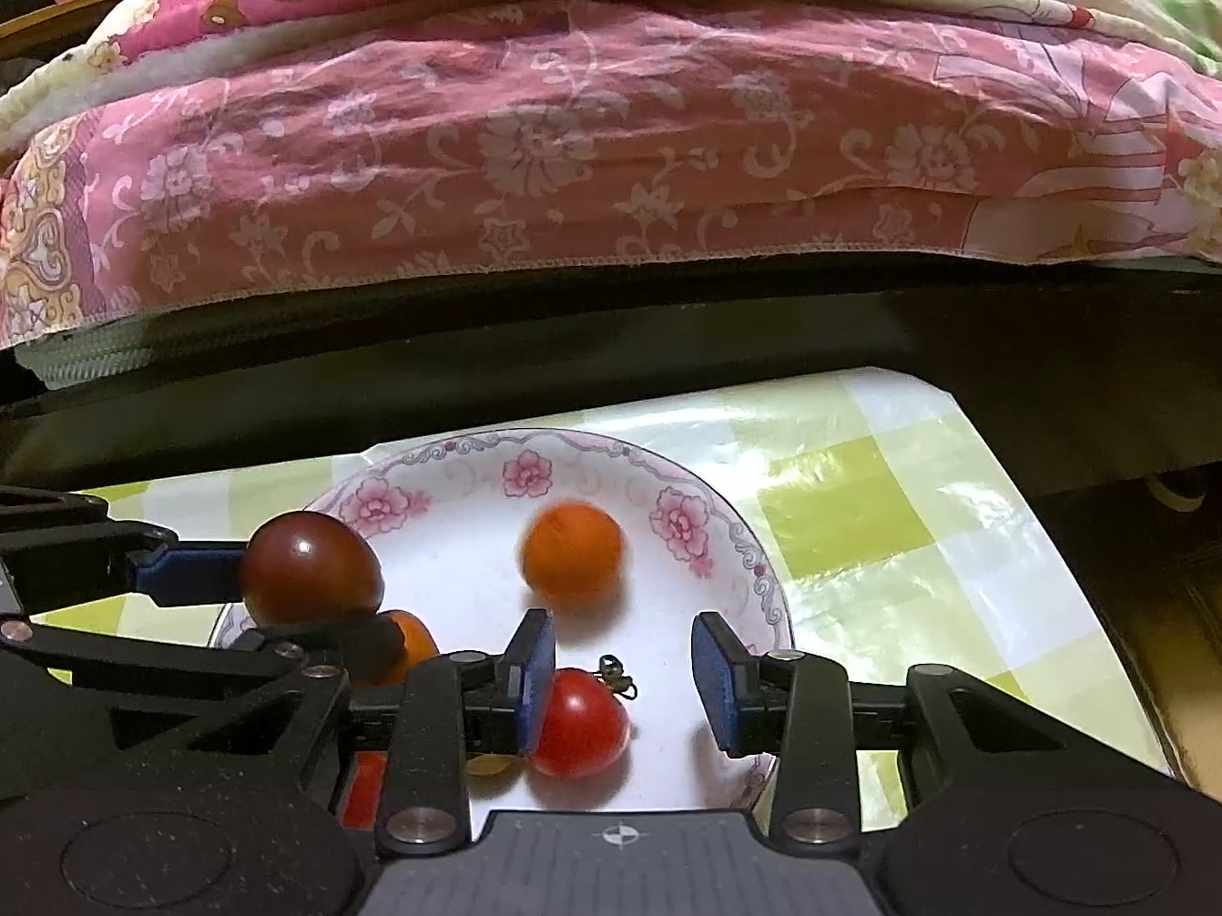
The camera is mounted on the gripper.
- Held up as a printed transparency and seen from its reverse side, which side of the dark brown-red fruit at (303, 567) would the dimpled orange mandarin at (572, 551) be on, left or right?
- left
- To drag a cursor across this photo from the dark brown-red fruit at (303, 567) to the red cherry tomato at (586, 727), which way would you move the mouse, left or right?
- right
